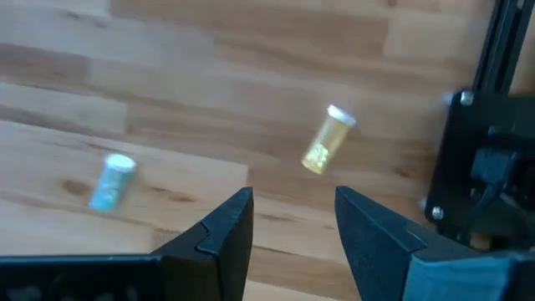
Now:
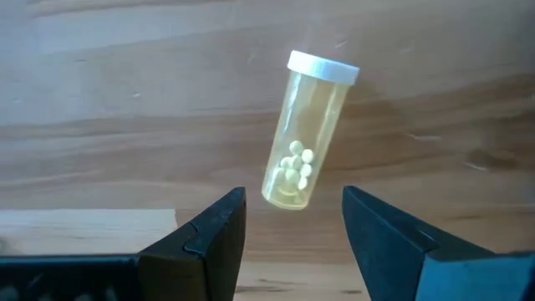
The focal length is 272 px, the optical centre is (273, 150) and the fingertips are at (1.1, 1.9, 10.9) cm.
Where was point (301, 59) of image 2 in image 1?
[334, 111]
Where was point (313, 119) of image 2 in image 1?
[331, 137]
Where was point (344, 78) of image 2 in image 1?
[350, 123]
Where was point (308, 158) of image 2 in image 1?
[325, 153]
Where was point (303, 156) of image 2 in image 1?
[323, 152]
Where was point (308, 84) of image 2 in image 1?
[334, 122]
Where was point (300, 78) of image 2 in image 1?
[331, 118]
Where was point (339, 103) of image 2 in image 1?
[345, 132]
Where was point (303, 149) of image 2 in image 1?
[323, 149]
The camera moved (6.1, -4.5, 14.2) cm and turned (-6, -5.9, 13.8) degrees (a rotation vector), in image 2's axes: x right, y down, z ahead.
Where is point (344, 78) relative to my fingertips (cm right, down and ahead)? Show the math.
In image 1: (350, 123)
Lens distortion: small
With the camera's turn undone = (350, 123) rotated by (6, 5.9, -13.8) degrees = (370, 70)
Parallax in x = 370 - 344 = 26 px
Pixels from centre = 370 - 273 = 97 px
Depth = (focal length · move right - pixels from centre · move ahead) / parallax = (272 · 6.1 - 97 · 14.2) / 26 = (1659.2 - 1377.4) / 26 = 281.8 / 26 = 10.8 cm
Right of the camera = (x - centre x) · depth / focal length = (344 - 273) · 10.8 / 272 = 2.8 cm
Down from the camera = (y - centre y) · depth / focal length = (78 - 150) · 10.8 / 272 = -2.9 cm
Offset = (right, down, depth) - fingertips = (2.8, -2.9, 10.8) - (1.1, 1.9, 10.9) = (1.7, -4.8, -0.1) cm
Would closing now pinch that exact spot? no
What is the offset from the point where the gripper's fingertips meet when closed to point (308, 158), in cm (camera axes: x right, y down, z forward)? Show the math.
In image 1: (325, 153)
Lens distortion: small
With the camera's turn undone = (325, 153) rotated by (6, 5.9, -13.8) degrees = (351, 108)
Parallax in y = 108 - 158 = -50 px
Pixels from centre = 108 - 150 = -42 px
Depth = (focal length · move down - pixels from centre · move ahead) / parallax = (272 · (-4.5) - (-42) · 14.2) / (-50) = (-1224 - (-596.4)) / (-50) = -627.6 / (-50) = 12.6 cm
Right of the camera = (x - centre x) · depth / focal length = (308 - 273) · 12.6 / 272 = 1.6 cm
Down from the camera = (y - centre y) · depth / focal length = (158 - 150) · 12.6 / 272 = 0.4 cm
Offset = (right, down, depth) - fingertips = (1.6, 0.4, 12.6) - (1.1, 1.9, 10.9) = (0.5, -1.5, 1.7) cm
Would closing now pinch that exact spot? no
